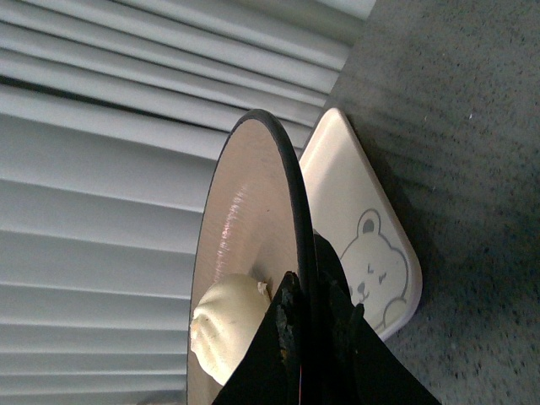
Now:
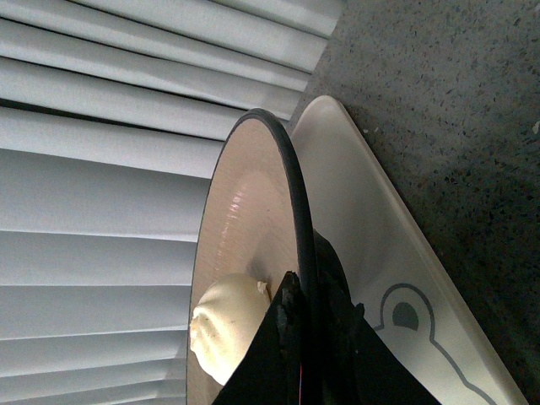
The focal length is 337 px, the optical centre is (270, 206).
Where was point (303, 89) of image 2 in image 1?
[322, 105]
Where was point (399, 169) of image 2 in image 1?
[372, 149]
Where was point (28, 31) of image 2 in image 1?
[152, 68]
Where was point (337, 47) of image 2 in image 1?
[344, 78]
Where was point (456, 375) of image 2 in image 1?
[390, 249]
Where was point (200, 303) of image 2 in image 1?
moved
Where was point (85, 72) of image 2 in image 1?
[181, 92]
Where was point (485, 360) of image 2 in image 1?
[400, 233]
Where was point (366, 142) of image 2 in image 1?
[357, 136]
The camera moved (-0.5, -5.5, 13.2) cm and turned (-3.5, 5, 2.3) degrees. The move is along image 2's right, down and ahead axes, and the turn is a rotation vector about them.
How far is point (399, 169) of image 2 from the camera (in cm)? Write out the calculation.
In image 1: (372, 149)
Lens distortion: small
Corrected for the turn = (372, 149) rotated by (3.5, -5, -2.3) degrees = (339, 126)
Disparity in x = 339 - 399 = -60 px
Pixels from centre = 339 - 270 = 69 px
Depth = (focal length · move right - pixels from centre · move ahead) / disparity = (337 · (-0.5) - 69 · 13.2) / (-60) = (-168.5 - 910.8) / (-60) = -1079.3 / (-60) = 18.0 cm
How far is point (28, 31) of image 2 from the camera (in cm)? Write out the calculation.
In image 1: (152, 68)
Lens distortion: small
Corrected for the turn = (152, 68) rotated by (3.5, -5, -2.3) degrees = (108, 43)
Disparity in x = 108 - 28 = 80 px
Pixels from centre = 108 - 270 = -162 px
Depth = (focal length · move right - pixels from centre · move ahead) / disparity = (337 · (-0.5) - (-162) · 13.2) / 80 = (-168.5 - (-2138.4)) / 80 = 1969.9 / 80 = 24.6 cm
